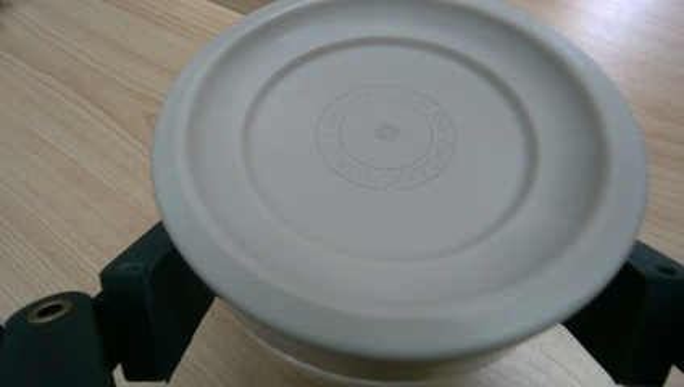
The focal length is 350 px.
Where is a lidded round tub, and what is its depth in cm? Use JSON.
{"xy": [399, 171], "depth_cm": 7.6}
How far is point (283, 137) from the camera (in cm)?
8.0
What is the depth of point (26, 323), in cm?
6.1
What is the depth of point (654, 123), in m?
0.169
